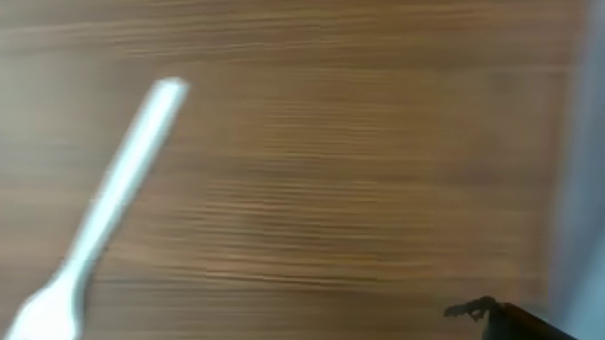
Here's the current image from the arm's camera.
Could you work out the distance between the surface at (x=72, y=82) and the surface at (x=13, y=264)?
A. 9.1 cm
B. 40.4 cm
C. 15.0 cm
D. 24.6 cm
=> A
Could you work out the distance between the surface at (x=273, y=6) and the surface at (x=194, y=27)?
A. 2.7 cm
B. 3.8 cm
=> B
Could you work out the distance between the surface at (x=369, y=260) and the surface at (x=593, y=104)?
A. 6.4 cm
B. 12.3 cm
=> B
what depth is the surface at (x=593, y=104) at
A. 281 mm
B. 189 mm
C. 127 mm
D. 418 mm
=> A
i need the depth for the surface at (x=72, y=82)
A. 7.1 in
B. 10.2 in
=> B
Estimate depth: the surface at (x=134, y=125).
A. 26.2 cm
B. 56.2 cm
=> A
